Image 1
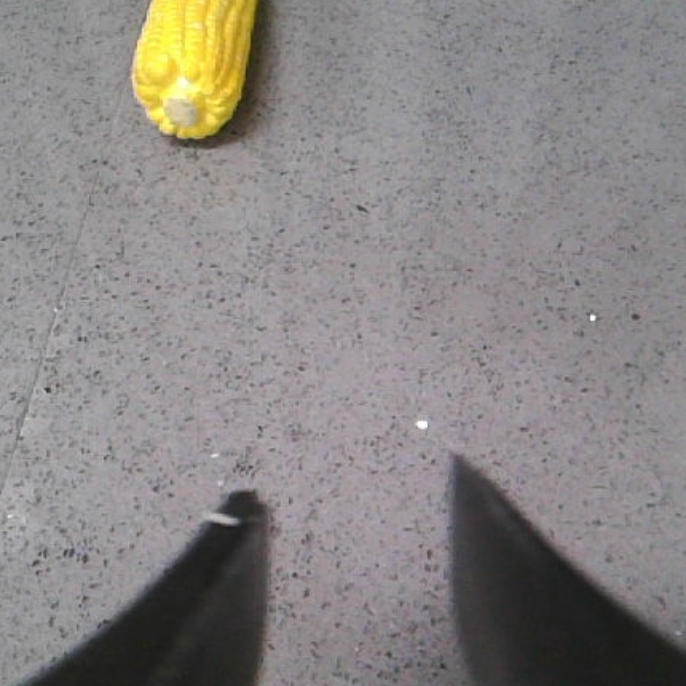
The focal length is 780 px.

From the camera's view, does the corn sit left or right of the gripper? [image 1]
Left.

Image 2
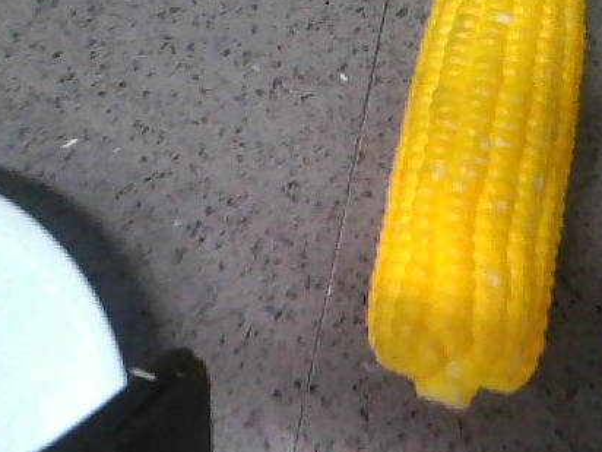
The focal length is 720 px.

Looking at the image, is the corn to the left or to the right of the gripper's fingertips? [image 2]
Right.

